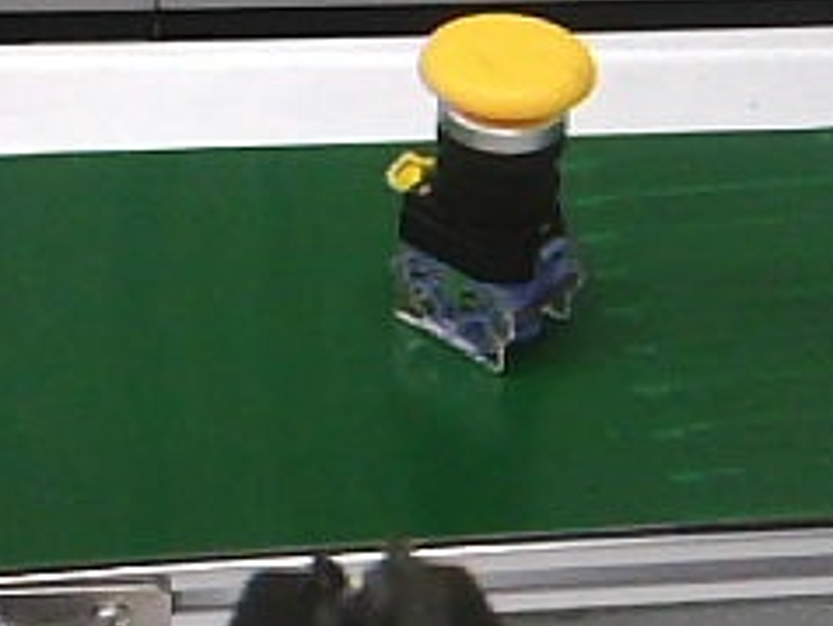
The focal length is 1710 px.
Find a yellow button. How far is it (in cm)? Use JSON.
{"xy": [505, 68], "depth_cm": 36.2}
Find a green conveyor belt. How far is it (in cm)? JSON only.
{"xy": [61, 361], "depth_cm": 39.4}
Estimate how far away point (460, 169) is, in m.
0.368
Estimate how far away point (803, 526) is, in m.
0.364
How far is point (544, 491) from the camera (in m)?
0.367
